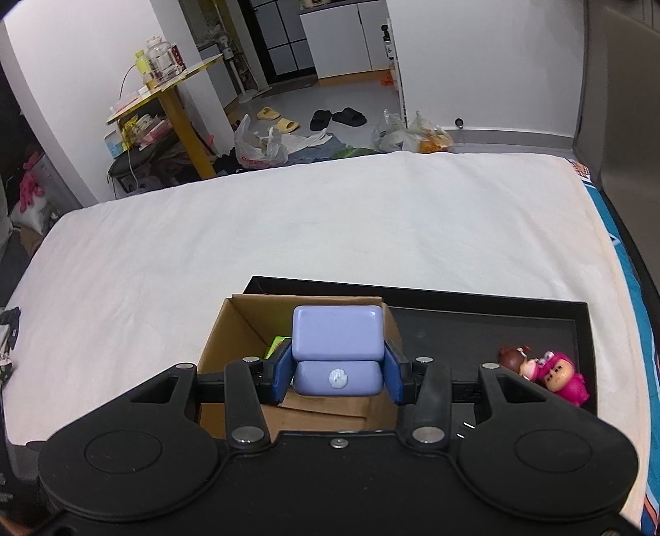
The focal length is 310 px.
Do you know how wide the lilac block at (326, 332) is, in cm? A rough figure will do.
It's about 2 cm across.

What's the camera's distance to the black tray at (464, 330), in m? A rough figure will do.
0.30 m.

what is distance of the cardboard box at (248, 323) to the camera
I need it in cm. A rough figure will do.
Around 30 cm.

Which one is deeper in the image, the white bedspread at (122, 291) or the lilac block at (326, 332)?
The white bedspread is the farther one.

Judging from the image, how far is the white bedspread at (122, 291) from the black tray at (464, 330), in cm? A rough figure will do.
About 59 cm apart.

